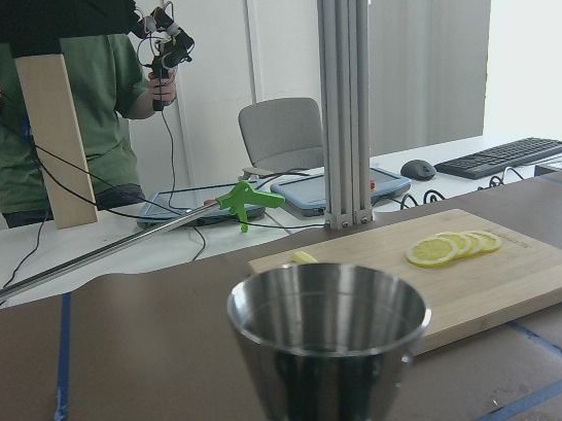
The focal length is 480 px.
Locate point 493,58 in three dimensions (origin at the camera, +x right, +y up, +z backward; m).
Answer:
(1.024, 0.735, -2.296)

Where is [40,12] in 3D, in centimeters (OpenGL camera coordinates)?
(-50.6, 41.7, -101.1)

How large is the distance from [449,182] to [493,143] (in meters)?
0.449

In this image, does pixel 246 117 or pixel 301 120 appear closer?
pixel 246 117

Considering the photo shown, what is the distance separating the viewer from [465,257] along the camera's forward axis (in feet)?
1.811

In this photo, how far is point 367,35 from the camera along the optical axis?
0.622m

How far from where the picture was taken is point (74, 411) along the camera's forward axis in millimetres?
395

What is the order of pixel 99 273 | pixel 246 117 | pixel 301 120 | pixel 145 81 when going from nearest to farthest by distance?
pixel 99 273 < pixel 145 81 < pixel 246 117 < pixel 301 120

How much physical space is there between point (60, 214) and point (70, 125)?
0.211 metres

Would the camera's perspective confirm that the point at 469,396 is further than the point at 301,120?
No

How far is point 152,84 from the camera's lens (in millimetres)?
1352

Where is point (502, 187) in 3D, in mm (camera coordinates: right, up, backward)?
(384, 39, -826)

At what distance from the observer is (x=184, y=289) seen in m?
0.579

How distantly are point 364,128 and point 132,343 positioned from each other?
15.97 inches

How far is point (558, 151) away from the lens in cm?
133.5

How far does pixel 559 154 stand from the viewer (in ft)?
4.300

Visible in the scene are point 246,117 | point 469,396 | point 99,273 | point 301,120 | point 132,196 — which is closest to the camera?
point 469,396

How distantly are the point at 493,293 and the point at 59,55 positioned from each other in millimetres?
1000

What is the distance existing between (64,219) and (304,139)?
133.7 centimetres

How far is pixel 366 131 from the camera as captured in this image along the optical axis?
665 millimetres

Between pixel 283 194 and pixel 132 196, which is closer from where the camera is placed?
pixel 283 194

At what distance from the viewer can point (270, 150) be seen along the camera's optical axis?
2.168m

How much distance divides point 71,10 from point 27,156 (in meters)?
0.515
